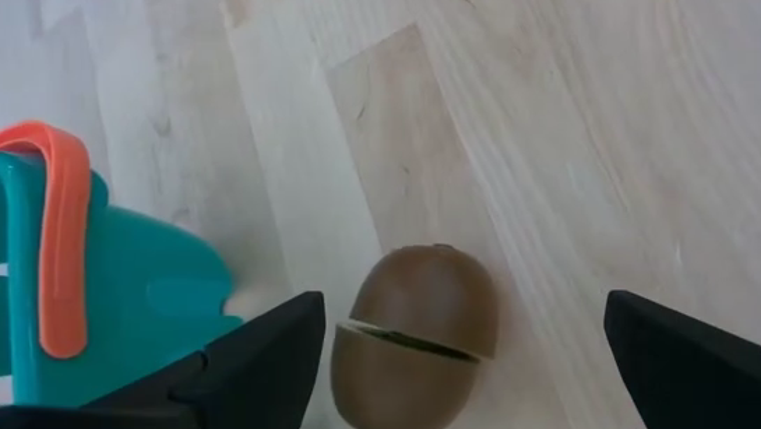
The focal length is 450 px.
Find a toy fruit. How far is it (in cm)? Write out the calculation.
Location: (416, 338)
Edge pixels: (353, 308), (473, 377)
Apparent size = sqrt((473 - 353)**2 + (377 - 308)**2) = 138 px
Real size ~ 4.3 cm
Distance = focal length * real size / apparent size = 450 * 4.3 / 138 = 14.0 cm
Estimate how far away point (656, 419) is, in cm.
8.8
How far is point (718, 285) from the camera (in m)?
0.148
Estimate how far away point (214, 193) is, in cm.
22.3
